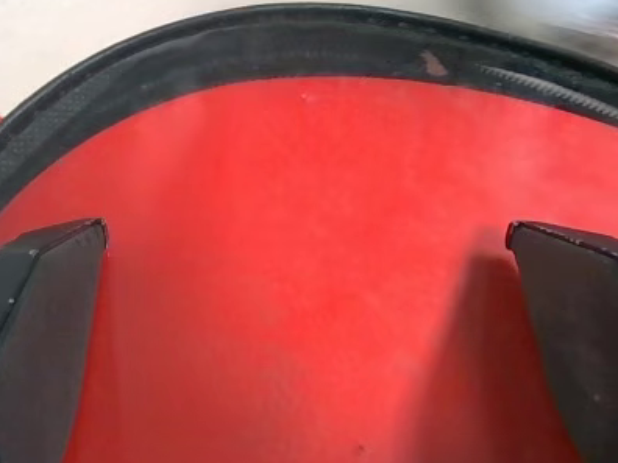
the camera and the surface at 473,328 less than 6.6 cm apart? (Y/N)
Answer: N
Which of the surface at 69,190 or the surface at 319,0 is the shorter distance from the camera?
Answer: the surface at 69,190
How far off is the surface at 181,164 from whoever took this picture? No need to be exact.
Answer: 12 cm
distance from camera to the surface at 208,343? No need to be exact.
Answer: 10 cm
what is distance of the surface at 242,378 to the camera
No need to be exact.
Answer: 10 cm
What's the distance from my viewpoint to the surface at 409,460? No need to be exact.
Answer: 9 cm
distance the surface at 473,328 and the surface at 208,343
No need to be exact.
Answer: 4 cm
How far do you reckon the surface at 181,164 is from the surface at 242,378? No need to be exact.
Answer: 4 cm
